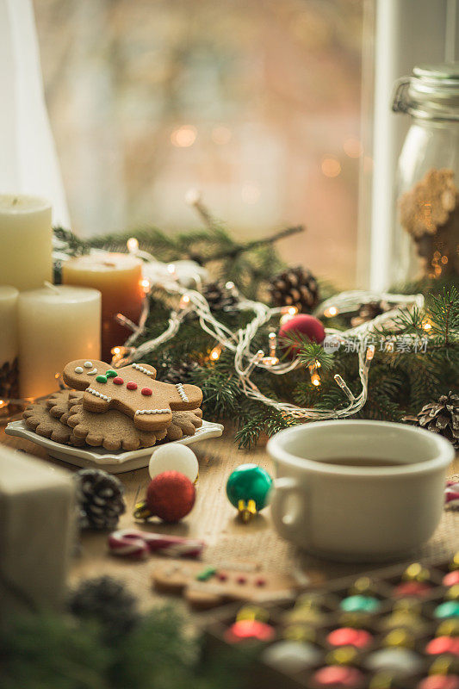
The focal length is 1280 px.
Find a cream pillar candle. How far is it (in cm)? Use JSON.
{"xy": [55, 334], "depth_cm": 111.2}
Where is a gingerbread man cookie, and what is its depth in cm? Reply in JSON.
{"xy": [130, 392], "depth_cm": 100.6}
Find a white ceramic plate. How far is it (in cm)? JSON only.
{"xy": [107, 456], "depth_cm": 96.6}
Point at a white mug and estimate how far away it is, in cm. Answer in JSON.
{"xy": [357, 489], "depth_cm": 83.4}
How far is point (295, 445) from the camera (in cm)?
89.2
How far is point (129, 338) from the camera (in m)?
1.180
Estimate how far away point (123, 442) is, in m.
0.973
